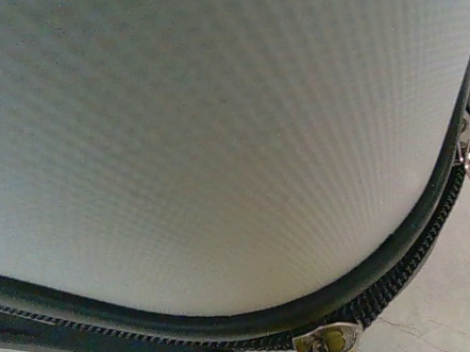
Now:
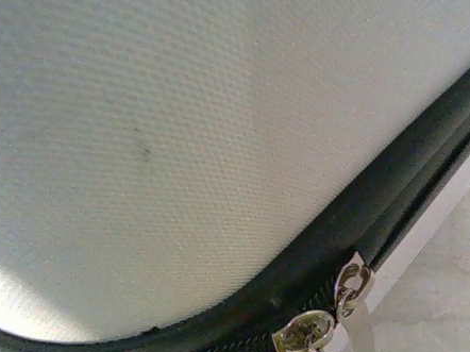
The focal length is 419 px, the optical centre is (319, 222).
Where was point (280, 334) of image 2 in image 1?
moved
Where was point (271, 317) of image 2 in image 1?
on the gripper
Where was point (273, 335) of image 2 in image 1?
moved
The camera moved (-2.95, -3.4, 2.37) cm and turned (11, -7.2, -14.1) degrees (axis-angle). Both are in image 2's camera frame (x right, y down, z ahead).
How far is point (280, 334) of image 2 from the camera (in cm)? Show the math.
In image 1: it moved, so can't triangulate
Estimated depth ≈ 8.8 cm
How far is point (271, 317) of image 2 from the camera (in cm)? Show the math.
In image 1: it moves with the camera, so can't triangulate
Estimated depth ≈ 8.9 cm
